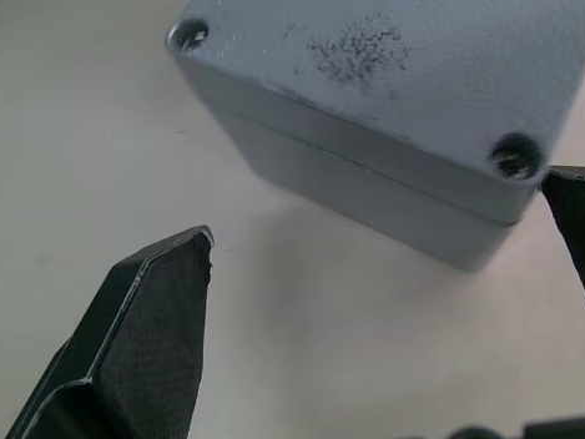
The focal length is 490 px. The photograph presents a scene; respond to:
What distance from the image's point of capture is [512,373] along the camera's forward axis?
10.7cm

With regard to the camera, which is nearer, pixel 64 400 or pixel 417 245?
pixel 64 400

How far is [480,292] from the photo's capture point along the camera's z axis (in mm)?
116

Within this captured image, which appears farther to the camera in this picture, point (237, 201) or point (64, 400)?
point (237, 201)

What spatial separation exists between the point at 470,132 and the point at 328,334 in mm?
63

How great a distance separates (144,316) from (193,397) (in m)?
0.020

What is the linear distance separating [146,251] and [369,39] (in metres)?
0.053

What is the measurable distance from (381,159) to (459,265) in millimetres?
44

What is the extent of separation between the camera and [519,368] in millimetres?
107

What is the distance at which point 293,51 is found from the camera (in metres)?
0.083

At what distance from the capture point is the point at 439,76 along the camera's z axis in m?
0.077

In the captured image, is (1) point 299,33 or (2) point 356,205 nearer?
(1) point 299,33

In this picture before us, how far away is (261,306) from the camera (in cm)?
11.9

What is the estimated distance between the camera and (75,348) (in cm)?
6.8

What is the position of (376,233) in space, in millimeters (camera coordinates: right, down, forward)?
(22, 4, 126)

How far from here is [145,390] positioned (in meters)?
0.073

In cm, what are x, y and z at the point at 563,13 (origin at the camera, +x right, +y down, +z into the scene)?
(4.6, -3.5, 7.7)
